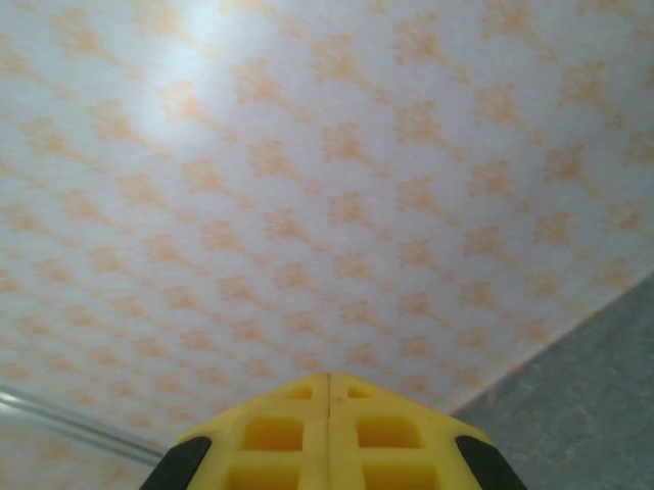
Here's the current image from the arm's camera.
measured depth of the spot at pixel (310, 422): 6.9 centimeters.
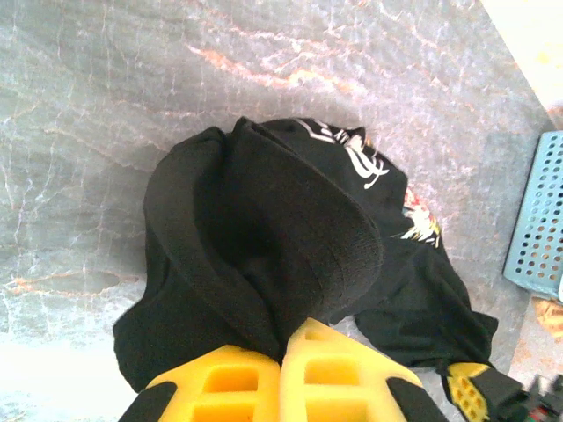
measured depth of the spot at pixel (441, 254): 42.4 centimeters.
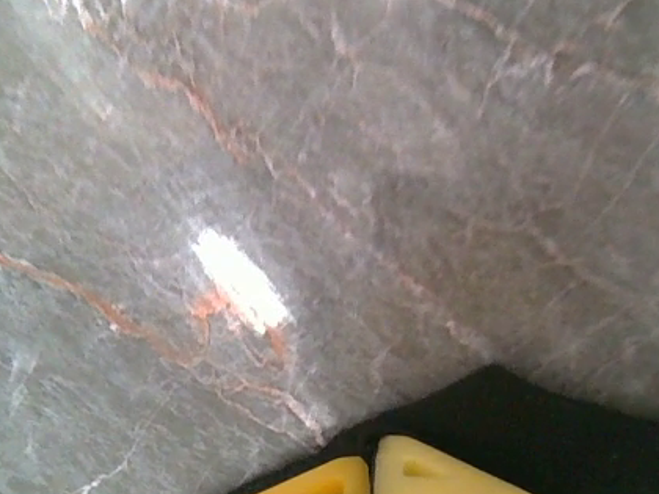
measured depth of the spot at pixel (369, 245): 9.2 centimeters.
